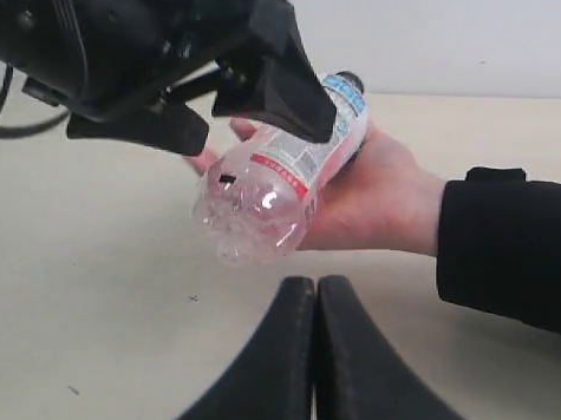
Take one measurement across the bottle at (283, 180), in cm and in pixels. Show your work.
Real size ≈ 12.0 cm
Endpoints: (215, 238), (367, 109)
Size in pixels = √((367 - 215)² + (238 - 109)²) = 199 px
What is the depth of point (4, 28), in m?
0.222
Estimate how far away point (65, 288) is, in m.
0.510
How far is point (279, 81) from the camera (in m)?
0.257
